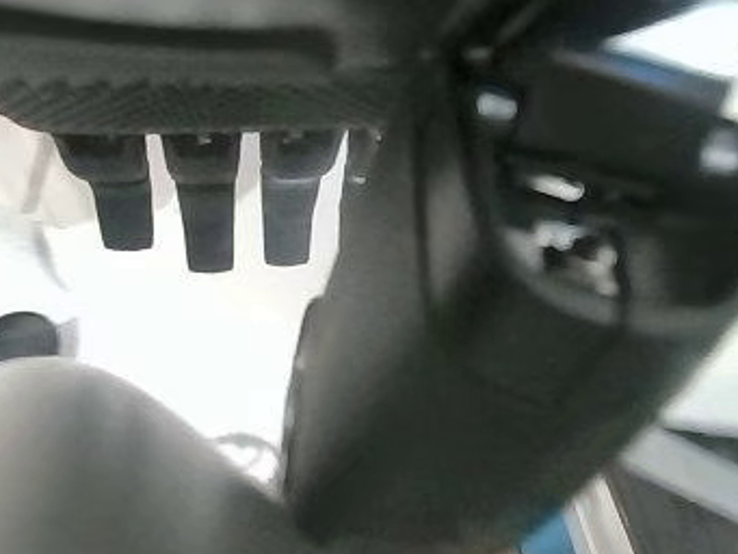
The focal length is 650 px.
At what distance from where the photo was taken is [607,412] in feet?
0.186

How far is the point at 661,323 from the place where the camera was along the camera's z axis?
51 millimetres

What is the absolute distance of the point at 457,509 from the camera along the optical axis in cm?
6.8

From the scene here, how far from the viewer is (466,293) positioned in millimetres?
52

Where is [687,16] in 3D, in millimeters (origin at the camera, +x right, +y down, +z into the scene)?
(24, -20, 57)

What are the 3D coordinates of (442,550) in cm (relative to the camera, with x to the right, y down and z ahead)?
(0.8, 3.0, 7.3)

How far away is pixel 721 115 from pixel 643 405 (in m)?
0.023

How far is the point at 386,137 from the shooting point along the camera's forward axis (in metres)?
0.068

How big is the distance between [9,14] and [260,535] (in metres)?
0.068

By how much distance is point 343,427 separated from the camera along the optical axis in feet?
0.230

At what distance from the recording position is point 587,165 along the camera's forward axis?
5.7 cm

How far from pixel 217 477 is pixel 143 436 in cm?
1.4

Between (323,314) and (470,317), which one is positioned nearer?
(470,317)

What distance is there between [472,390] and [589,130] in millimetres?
23

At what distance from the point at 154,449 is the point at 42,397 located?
0.028 m

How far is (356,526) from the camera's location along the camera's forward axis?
76mm

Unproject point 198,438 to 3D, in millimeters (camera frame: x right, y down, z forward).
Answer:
(-26, 25, 96)

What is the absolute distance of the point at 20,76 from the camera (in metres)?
0.062
